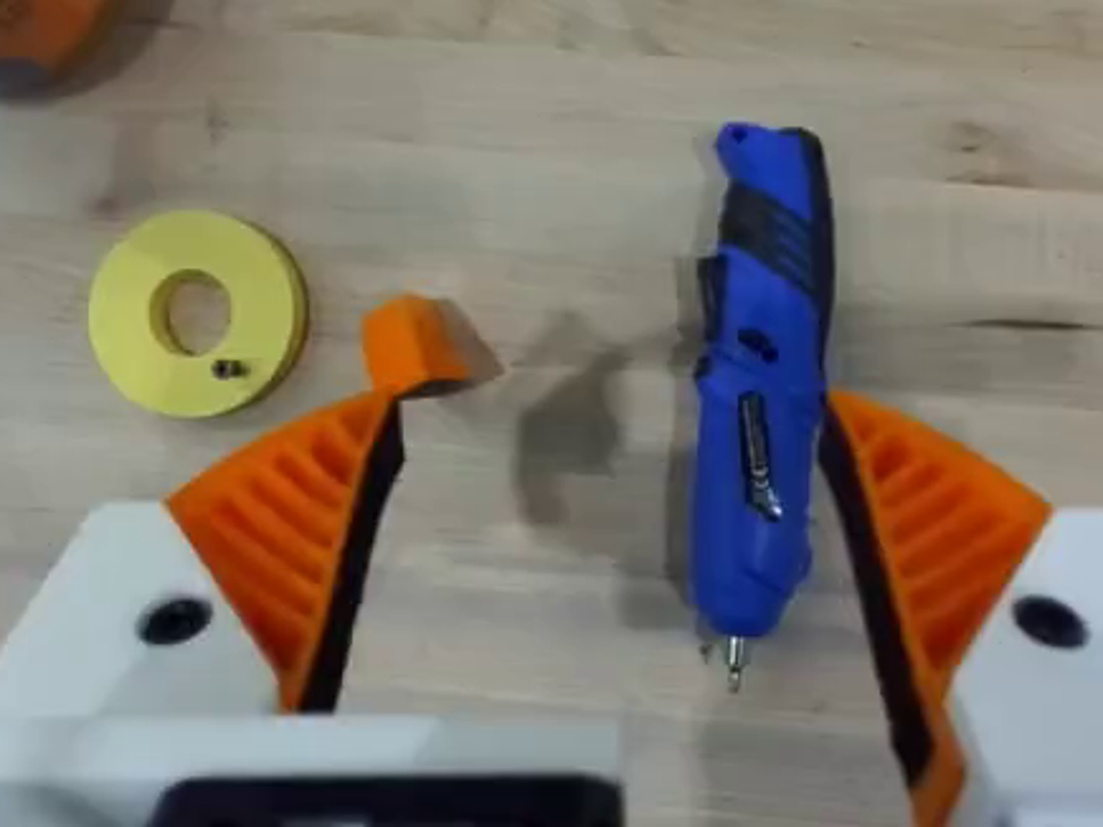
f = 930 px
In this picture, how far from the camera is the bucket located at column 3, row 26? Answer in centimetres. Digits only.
34.9
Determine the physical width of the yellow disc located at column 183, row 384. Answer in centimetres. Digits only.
9.3
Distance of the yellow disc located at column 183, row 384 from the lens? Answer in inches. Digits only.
15.5
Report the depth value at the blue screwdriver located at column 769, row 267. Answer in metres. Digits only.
0.364
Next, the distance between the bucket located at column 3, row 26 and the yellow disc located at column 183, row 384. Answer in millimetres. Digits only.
152
